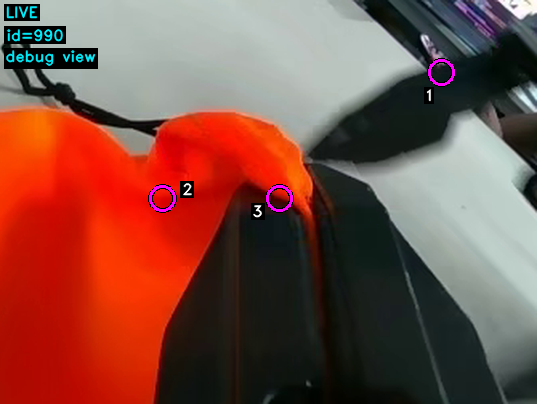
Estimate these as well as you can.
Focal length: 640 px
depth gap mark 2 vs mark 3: 1.1 inches
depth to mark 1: 7.4 inches
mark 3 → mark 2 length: 1.4 inches
